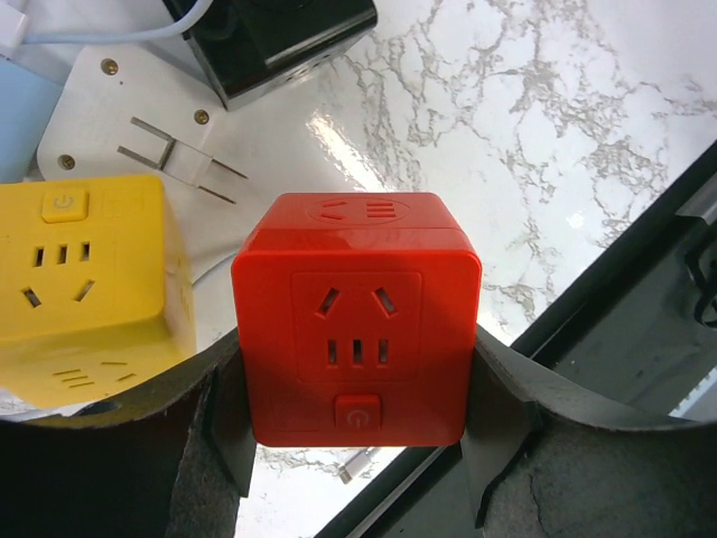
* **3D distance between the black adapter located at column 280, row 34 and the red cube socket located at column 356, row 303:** 9.4cm.
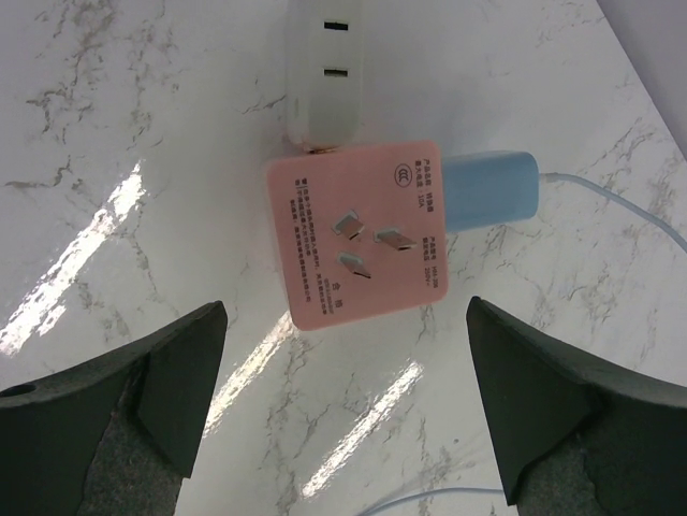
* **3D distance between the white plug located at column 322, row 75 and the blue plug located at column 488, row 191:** 7.5cm.
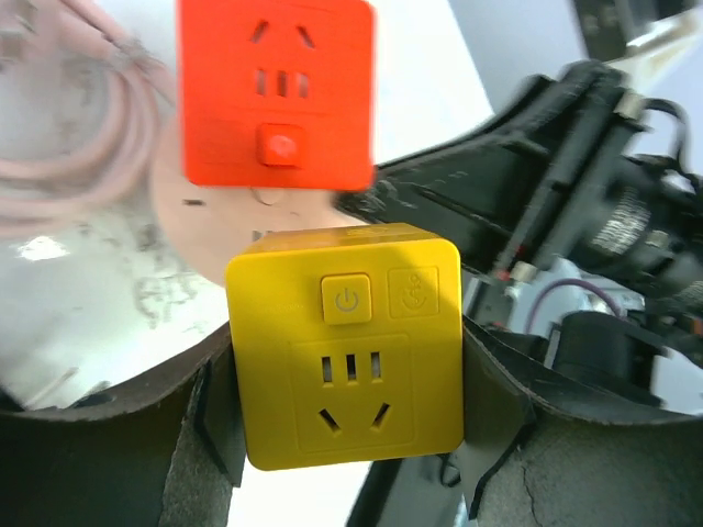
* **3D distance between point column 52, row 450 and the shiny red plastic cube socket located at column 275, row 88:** 11.2cm.
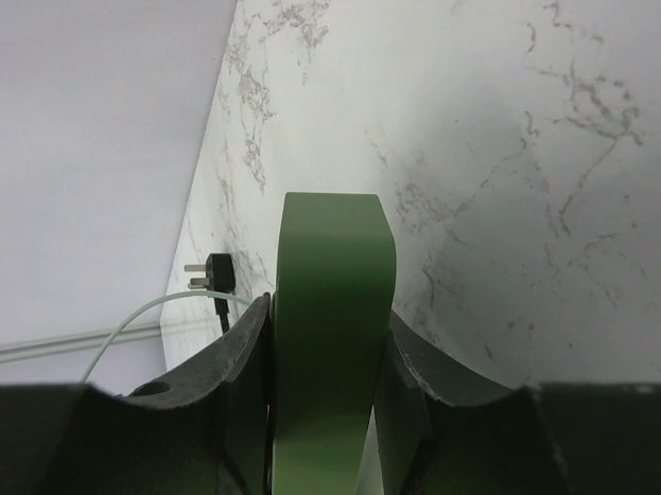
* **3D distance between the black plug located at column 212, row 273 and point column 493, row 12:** 30.1cm.
